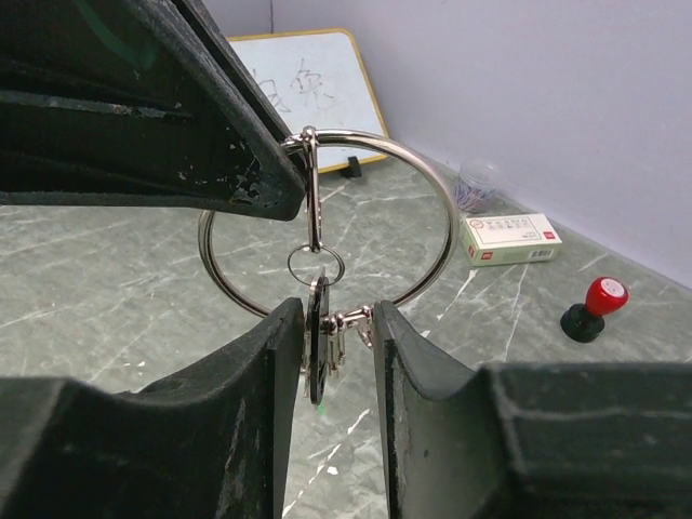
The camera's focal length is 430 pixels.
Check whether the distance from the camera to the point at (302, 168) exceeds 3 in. yes
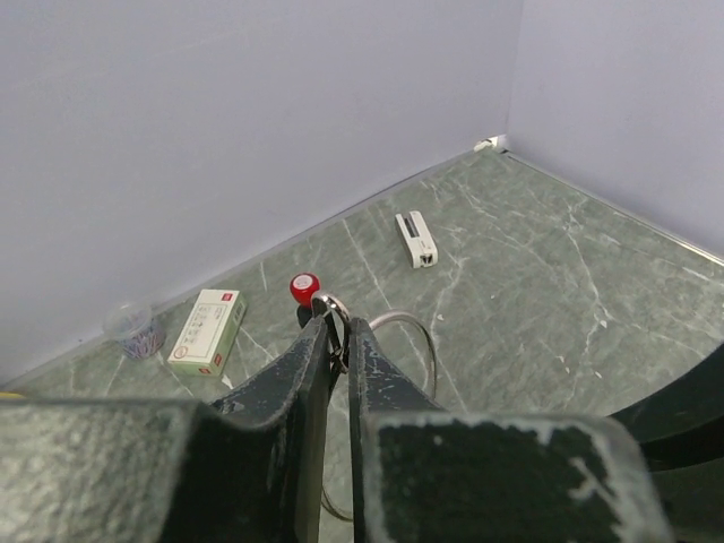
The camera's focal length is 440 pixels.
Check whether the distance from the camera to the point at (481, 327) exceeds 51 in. no
